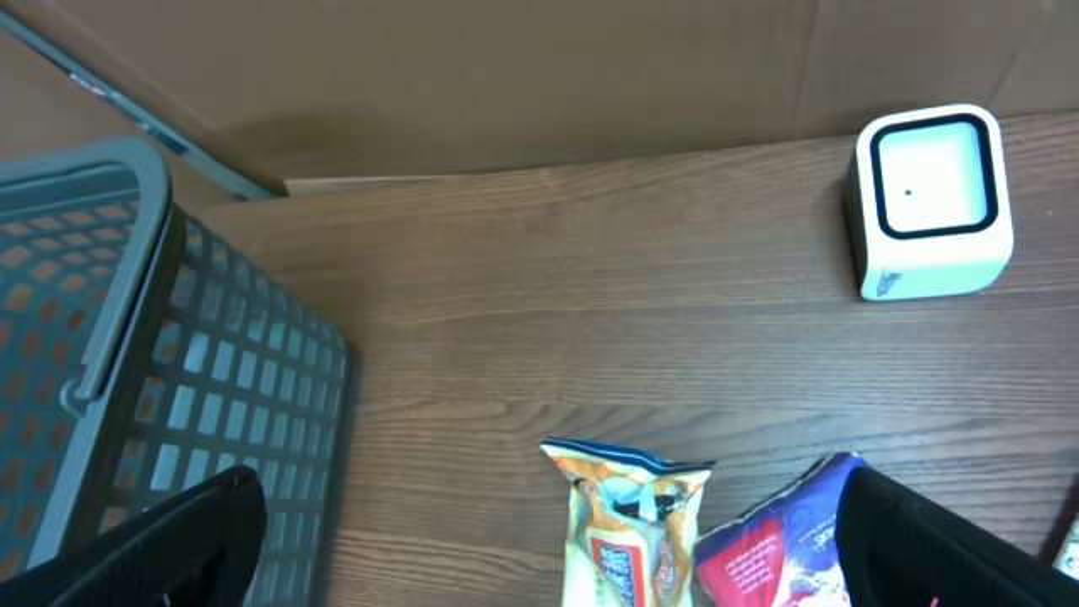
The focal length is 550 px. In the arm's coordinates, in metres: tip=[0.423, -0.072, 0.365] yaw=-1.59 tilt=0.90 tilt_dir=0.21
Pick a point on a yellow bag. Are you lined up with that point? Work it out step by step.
Yellow bag: pixel (633, 523)
Where the gripper would land if lowered straight down: (663, 532)
Gap right in the image ≈ -0.019 m
Gap up in the image ≈ 0.005 m
Image right, in the arm's axes = (cos(yaw), sin(yaw)) = (cos(-1.59), sin(-1.59)) = (-0.019, -1.000)
Image up, in the arm's axes = (-sin(yaw), cos(yaw)) = (1.000, -0.019)
Move = gap right * image right + gap up * image up = -0.019 * (-0.019, -1.000) + 0.005 * (1.000, -0.019) = (0.005, 0.019) m
Target = tip + move = (0.423, -0.072) + (0.005, 0.019) = (0.428, -0.053) m
Length of the move = sqrt(0.005^2 + 0.019^2) = 0.01965 m
Lined up (within 0.02 m)? 0.01965 < 0.02, so yes
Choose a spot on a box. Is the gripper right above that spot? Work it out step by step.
Box: pixel (936, 203)
Where the gripper would land if lowered straight down: (663, 532)
Gap right in the image ≈ 0.208 m
Gap up in the image ≈ 0.213 m
Image right, in the arm's axes = (cos(yaw), sin(yaw)) = (cos(-1.59), sin(-1.59)) = (-0.019, -1.000)
Image up, in the arm's axes = (-sin(yaw), cos(yaw)) = (1.000, -0.019)
Move = gap right * image right + gap up * image up = 0.208 * (-0.019, -1.000) + 0.213 * (1.000, -0.019) = (0.209, -0.212) m
Target = tip + move = (0.423, -0.072) + (0.209, -0.212) = (0.632, -0.284) m
Length of the move = sqrt(0.209^2 + (-0.212)^2) = 0.298 m
Lined up (within 0.02 m)? 0.298 >= 0.02, so no
